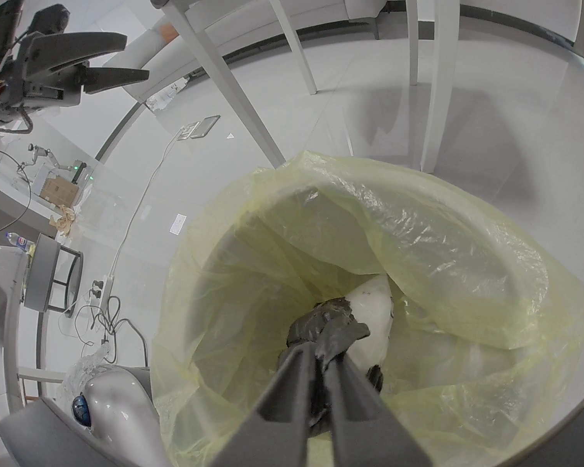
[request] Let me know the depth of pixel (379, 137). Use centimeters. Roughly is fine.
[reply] 43 centimeters, roughly.
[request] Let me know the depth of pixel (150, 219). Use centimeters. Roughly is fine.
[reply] 72 centimeters, roughly.
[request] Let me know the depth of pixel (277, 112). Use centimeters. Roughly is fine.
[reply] 65 centimeters, roughly.
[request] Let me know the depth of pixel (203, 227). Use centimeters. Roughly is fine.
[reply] 16 centimeters, roughly.
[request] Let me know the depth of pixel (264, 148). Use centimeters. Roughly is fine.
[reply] 42 centimeters, roughly.
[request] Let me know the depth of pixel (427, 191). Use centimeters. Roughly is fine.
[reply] 10 centimeters, roughly.
